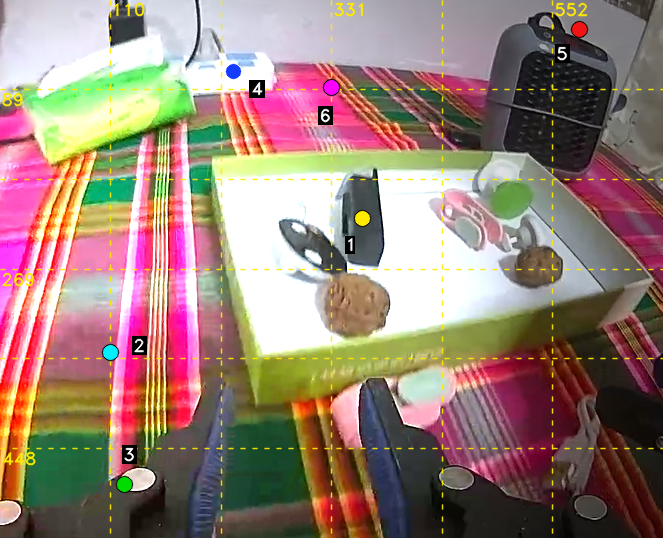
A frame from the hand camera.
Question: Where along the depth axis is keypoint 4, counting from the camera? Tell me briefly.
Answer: I'd say 43 centimetres.

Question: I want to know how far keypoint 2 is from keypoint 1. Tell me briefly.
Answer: Around 15 centimetres.

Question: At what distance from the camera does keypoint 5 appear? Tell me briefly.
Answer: The camera is 61 centimetres from keypoint 5.

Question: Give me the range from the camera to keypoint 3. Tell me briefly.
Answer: About 7 centimetres from the camera.

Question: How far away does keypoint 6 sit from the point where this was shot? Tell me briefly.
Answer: The camera is 49 centimetres from keypoint 6.

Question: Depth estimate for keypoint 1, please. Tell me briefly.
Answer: Roughly 25 centimetres from the viewpoint.

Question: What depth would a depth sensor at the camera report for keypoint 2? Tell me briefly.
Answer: Close to 19 centimetres.

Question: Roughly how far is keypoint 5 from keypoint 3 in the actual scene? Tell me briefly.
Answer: approx 83 centimetres

